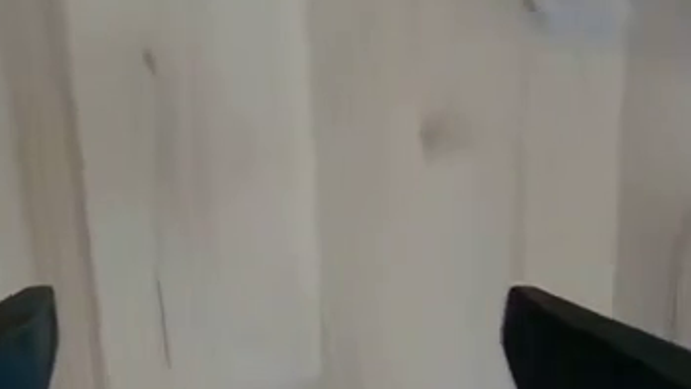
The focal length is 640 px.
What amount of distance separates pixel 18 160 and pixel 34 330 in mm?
182

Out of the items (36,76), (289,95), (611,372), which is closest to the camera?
(611,372)

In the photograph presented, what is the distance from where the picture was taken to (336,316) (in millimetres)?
290

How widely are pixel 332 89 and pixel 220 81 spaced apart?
0.048 metres

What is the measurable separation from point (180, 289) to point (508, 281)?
0.151 m

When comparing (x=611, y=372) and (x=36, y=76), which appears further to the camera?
(x=36, y=76)

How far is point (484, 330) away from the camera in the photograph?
12.31 inches

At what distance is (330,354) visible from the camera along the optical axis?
0.291m

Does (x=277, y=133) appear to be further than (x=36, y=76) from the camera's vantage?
Yes

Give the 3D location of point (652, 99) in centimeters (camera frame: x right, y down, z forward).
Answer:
(13.7, -4.3, 32.1)

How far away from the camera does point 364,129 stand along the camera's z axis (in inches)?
11.07

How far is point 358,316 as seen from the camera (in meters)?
0.293

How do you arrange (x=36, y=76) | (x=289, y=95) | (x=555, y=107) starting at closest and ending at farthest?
(x=36, y=76), (x=289, y=95), (x=555, y=107)

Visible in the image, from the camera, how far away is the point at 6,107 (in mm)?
235

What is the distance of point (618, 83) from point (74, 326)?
264mm

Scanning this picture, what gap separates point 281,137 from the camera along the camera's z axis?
0.271 meters

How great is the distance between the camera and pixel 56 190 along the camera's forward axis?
0.805 ft

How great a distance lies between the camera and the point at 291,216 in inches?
10.90

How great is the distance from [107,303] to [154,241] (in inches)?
1.30

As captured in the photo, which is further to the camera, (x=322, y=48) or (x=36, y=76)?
(x=322, y=48)

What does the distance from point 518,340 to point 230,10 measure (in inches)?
7.46

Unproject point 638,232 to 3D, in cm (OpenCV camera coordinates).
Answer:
(13.5, 1.8, 32.9)

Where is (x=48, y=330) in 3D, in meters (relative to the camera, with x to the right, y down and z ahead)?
(-0.045, 0.021, 0.091)
